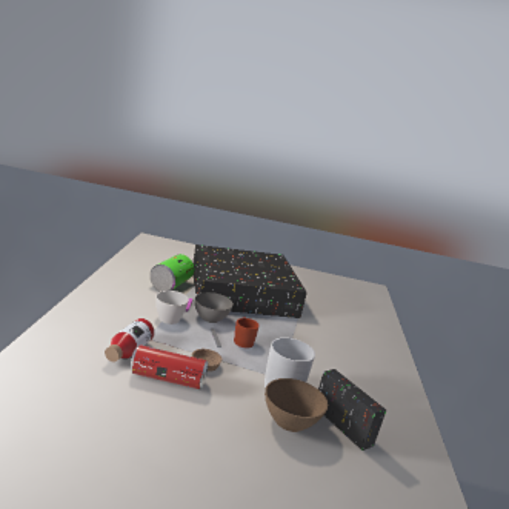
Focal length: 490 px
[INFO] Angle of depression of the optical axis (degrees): 19
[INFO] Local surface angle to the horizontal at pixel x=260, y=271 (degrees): 0
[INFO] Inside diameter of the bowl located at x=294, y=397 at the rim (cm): 10.1
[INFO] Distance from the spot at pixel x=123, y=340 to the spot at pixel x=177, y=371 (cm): 12.4
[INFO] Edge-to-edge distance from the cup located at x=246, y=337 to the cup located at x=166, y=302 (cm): 11.7
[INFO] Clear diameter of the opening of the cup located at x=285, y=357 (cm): 7.7
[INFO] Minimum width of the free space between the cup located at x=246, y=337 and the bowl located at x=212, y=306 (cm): 4.6
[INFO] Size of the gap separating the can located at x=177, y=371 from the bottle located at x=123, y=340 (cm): 1.0
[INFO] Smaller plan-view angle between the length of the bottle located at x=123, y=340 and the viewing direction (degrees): 15
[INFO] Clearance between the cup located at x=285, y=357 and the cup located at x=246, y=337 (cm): 9.6
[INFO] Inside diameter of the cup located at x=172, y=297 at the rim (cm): 7.0
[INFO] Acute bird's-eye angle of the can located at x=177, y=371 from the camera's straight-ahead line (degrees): 89
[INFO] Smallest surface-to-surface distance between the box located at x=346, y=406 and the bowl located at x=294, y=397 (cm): 1.8
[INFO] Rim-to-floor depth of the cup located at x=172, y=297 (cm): 4.7
